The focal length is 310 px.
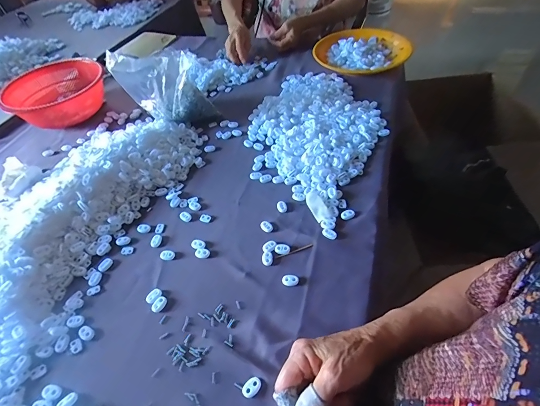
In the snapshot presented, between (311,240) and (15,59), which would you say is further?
(15,59)

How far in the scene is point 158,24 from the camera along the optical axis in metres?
1.105

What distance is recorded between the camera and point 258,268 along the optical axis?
46.3 centimetres

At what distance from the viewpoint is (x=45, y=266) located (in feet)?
1.542

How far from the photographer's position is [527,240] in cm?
61.5

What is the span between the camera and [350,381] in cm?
29.7

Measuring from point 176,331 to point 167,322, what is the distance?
1.9 centimetres

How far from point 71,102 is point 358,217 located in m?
0.706

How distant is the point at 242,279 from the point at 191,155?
0.297 metres

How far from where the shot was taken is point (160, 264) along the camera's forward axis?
48.2 centimetres

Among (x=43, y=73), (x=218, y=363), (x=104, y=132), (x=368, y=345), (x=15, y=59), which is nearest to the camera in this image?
(x=368, y=345)

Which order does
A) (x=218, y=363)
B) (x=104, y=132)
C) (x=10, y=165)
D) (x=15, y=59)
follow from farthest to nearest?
1. (x=15, y=59)
2. (x=104, y=132)
3. (x=10, y=165)
4. (x=218, y=363)

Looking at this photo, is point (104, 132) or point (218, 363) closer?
point (218, 363)

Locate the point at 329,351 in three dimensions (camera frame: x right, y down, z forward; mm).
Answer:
(59, 148, 314)

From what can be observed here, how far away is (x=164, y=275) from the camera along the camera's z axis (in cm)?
47.1

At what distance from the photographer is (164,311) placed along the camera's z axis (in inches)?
17.07

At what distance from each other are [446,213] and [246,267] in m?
0.475

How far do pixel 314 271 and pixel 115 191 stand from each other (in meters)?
0.375

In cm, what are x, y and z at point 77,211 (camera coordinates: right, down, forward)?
(-32.2, 1.5, 52.6)

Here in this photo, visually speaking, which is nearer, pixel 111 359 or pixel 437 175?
pixel 111 359

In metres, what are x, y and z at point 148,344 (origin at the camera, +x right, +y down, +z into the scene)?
(-0.156, 0.182, 0.403)

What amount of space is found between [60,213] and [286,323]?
1.337 ft

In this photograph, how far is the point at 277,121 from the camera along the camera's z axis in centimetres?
68.4
